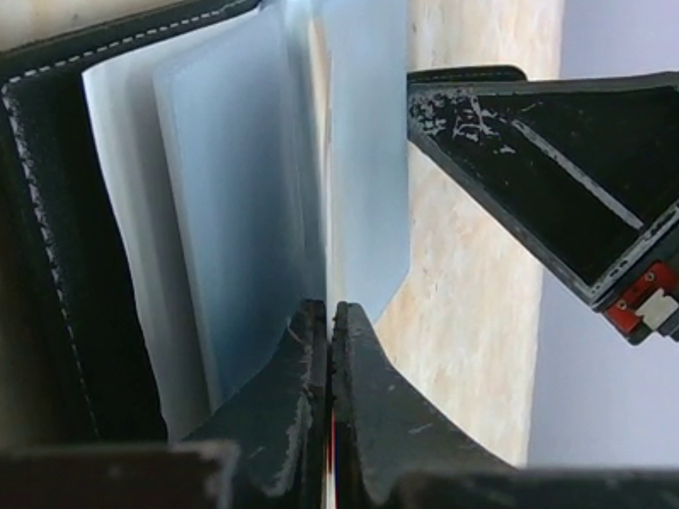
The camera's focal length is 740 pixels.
[INFO] pixel [104, 48] camera distance: 10.0 cm.
[INFO] Euclidean pixel [531, 251]–pixel [662, 263]: 3.4 cm.
[INFO] range pixel [296, 24] to pixel [14, 382]: 8.4 cm.
